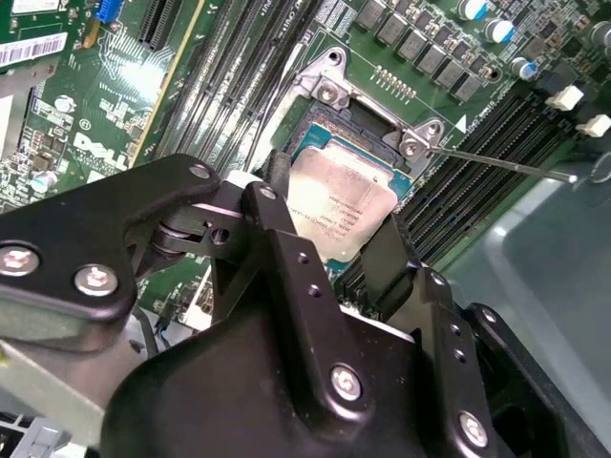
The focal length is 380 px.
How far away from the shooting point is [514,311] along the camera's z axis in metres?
0.17

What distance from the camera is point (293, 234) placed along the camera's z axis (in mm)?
103

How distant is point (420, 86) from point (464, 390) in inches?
5.15

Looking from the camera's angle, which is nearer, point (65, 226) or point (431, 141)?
point (65, 226)

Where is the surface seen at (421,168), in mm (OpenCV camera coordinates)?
(57, -28, 184)

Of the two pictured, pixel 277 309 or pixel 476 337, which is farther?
pixel 476 337

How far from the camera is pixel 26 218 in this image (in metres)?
0.07

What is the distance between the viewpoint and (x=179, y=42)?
15.8cm

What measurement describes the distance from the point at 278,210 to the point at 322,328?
0.04 metres

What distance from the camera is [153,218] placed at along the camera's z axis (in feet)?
0.29

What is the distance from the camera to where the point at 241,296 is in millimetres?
97

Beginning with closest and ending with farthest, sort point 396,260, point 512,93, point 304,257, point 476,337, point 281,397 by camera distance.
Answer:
1. point 281,397
2. point 304,257
3. point 476,337
4. point 396,260
5. point 512,93

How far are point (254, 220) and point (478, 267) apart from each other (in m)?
0.15

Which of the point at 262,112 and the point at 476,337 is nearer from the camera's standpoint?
the point at 476,337

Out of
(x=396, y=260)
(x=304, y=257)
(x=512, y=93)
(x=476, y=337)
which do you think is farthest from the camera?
(x=512, y=93)

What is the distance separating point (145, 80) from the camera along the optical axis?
0.17 m

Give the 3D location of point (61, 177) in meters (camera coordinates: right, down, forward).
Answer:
(-0.125, -0.025, 0.194)

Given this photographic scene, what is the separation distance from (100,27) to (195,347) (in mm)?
152

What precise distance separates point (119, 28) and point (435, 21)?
0.426ft

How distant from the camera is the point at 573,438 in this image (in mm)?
84

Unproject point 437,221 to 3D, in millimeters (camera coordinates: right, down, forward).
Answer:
(71, -2, 201)

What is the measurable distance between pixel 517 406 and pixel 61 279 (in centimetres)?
10.7

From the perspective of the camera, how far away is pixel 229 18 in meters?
0.15
